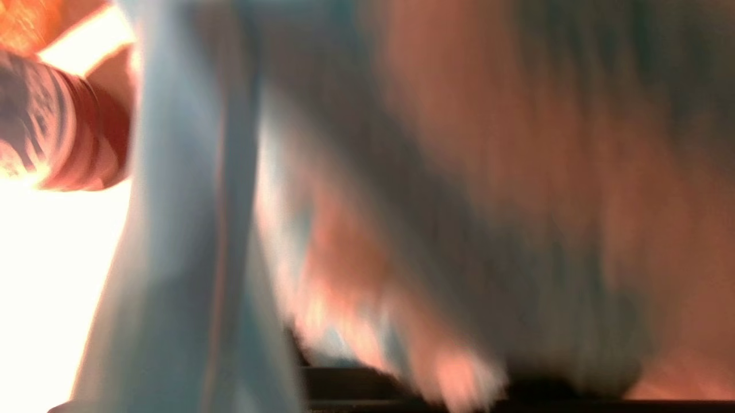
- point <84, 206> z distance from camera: 9 inches
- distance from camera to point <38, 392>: 9 inches
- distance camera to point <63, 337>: 9 inches
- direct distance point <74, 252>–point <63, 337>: 2 inches
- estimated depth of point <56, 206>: 9 inches
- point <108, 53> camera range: 9 inches
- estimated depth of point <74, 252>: 9 inches
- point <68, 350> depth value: 9 inches
